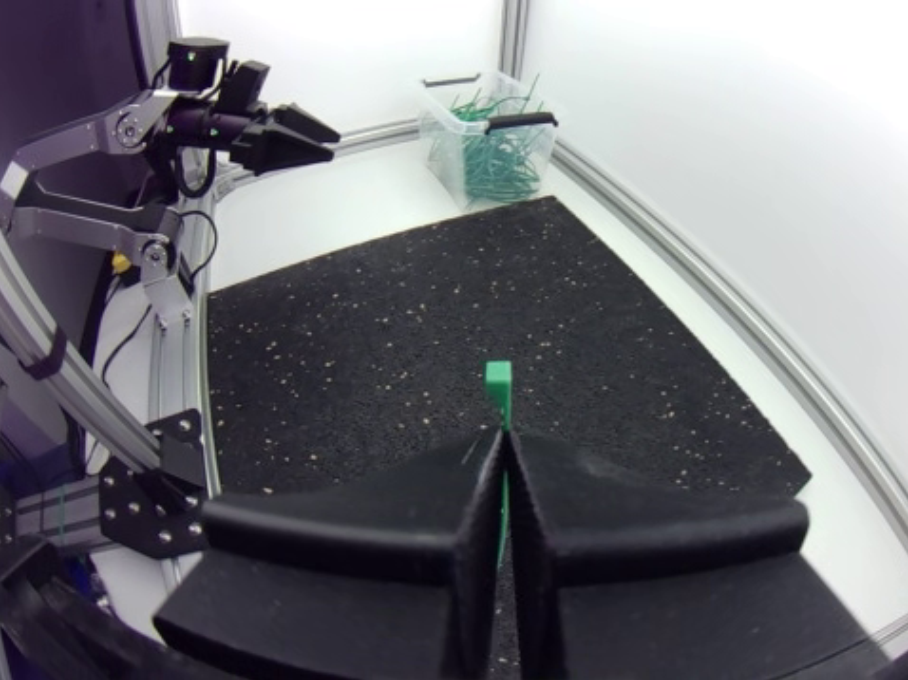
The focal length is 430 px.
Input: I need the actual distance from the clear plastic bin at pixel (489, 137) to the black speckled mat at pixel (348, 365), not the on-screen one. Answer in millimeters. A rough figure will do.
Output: roughly 378 millimetres
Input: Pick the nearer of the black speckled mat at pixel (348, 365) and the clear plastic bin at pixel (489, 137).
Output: Looks like the black speckled mat.
